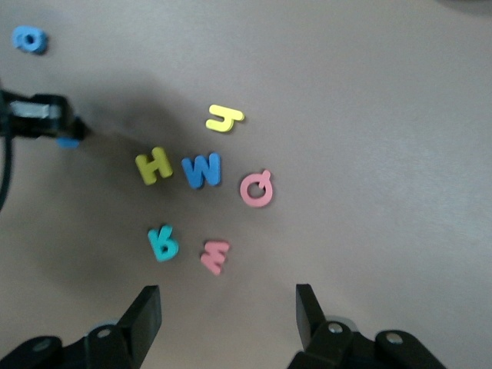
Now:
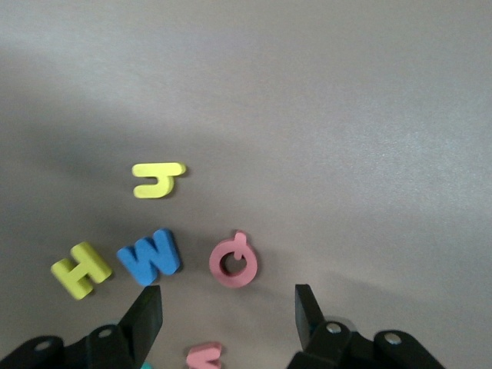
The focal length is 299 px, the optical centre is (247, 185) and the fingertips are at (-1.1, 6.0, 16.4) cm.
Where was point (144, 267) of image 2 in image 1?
[197, 175]
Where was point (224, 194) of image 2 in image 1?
[265, 142]
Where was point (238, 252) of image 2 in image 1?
[262, 183]
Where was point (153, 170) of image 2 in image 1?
[223, 112]
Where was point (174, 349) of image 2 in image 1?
[197, 239]
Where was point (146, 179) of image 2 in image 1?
[216, 117]
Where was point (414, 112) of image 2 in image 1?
[410, 124]
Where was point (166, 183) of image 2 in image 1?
[229, 123]
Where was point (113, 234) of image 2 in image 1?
[183, 148]
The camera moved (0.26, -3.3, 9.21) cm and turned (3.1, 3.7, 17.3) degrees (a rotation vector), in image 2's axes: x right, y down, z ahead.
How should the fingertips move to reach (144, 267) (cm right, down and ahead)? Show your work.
Match in image 1: (197, 175)
Lens distortion: small
Corrected for the turn = (197, 175) rotated by (-3.1, -3.7, -17.3) degrees = (179, 209)
Parallax in y = 209 − 267 = -58 px
Pixels from centre = 209 − 185 = 24 px
Depth = (focal length × move down − pixels from centre × move ahead) / parallax = (299 × (-3.3) − 24 × 9.21) / (-58) = (-986.7 − 221.04) / (-58) = -1207.74 / (-58) = 20.8 cm
Right of the camera = (x − centre x) × depth / focal length = (144 − 247) × 20.8 / 299 = -7.2 cm
Down from the camera = (y − centre y) × depth / focal length = (267 − 185) × 20.8 / 299 = 5.7 cm
Offset = (right, down, depth) − fingertips = (-7.2, 5.7, 20.8) − (-1.1, 6.0, 16.4) = (-6.1, -0.3, 4.4) cm
Between the fingers? no
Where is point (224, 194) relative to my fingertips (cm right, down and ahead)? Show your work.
Match in image 1: (265, 142)
Lens distortion: small
Corrected for the turn = (265, 142) rotated by (-3.1, -3.7, -17.3) degrees = (235, 158)
Parallax in y = 158 − 194 = -36 px
Pixels from centre = 158 − 185 = -27 px
Depth = (focal length × move down − pixels from centre × move ahead) / parallax = (299 × (-3.3) − (-27) × 9.21) / (-36) = (-986.7 − (-248.67)) / (-36) = -738.03 / (-36) = 20.5 cm
Right of the camera = (x − centre x) × depth / focal length = (224 − 247) × 20.5 / 299 = -1.6 cm
Down from the camera = (y − centre y) × depth / focal length = (194 − 185) × 20.5 / 299 = 0.6 cm
Offset = (right, down, depth) − fingertips = (-1.6, 0.6, 20.5) − (-1.1, 6.0, 16.4) = (-0.5, -5.4, 4.1) cm
Between the fingers? no
